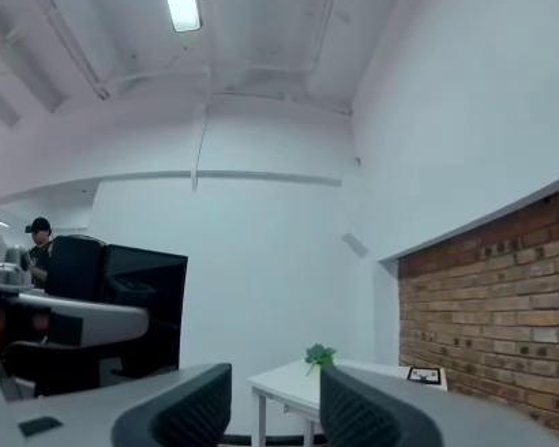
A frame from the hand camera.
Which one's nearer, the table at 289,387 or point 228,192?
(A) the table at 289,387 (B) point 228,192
A
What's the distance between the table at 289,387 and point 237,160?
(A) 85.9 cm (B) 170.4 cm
B
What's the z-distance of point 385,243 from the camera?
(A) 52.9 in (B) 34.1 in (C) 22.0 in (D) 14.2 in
A
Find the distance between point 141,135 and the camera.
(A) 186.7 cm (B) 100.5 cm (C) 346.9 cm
A
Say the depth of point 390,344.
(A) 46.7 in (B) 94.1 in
A
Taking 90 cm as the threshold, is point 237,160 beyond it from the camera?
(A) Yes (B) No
A
